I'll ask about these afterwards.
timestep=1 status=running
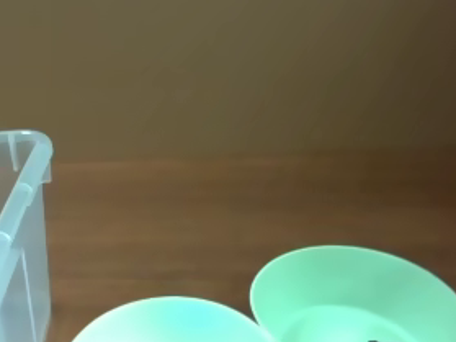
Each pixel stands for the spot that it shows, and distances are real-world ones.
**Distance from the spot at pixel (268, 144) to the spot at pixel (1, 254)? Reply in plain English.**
The distance is about 44.3 centimeters.

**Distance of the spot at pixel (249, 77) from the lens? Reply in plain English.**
It's roughly 60.1 centimeters from the lens.

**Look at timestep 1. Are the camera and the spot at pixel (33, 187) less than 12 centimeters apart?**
no

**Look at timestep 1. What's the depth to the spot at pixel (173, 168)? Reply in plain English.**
That's 60.5 centimeters.

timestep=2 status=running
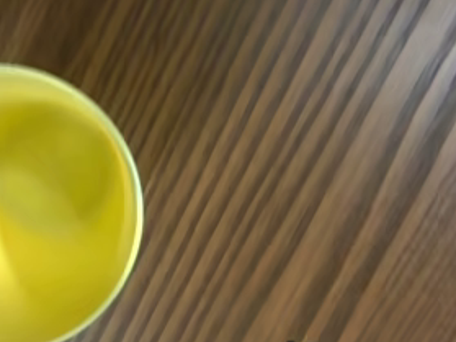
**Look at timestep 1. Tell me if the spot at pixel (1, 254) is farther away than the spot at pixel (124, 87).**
no

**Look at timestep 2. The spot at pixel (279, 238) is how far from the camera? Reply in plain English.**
I'd estimate 22.5 centimeters.

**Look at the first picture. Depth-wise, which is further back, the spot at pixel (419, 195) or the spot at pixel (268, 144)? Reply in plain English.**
The spot at pixel (268, 144).

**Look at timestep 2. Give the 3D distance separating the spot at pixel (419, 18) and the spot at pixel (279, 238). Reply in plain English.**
Straight line: 9.9 centimeters.

